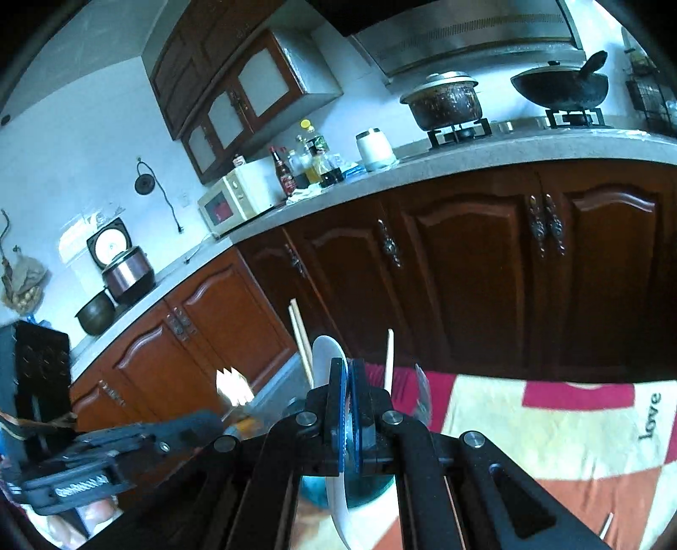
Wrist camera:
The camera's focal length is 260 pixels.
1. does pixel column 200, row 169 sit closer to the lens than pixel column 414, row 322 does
no
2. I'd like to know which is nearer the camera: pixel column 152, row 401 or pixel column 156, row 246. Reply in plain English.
Pixel column 152, row 401 is closer.
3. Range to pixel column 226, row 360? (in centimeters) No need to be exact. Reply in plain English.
I'd estimate 113 cm.
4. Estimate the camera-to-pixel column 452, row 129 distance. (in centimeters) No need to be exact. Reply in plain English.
Approximately 60 cm.
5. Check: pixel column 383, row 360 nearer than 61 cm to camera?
no
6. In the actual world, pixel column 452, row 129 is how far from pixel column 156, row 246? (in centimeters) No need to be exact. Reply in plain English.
Just about 161 cm.
